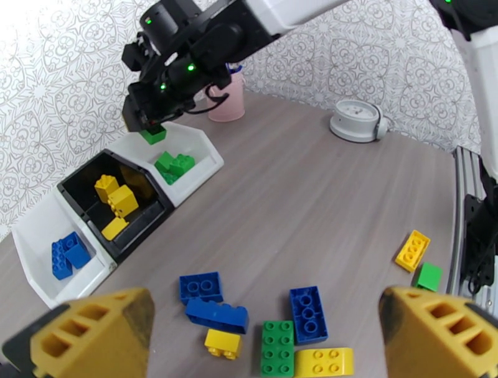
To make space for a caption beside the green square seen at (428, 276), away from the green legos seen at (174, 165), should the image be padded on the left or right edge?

right

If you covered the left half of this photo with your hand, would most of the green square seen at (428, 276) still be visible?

yes

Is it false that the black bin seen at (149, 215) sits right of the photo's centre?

yes

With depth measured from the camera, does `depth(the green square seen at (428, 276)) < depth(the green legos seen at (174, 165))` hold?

yes

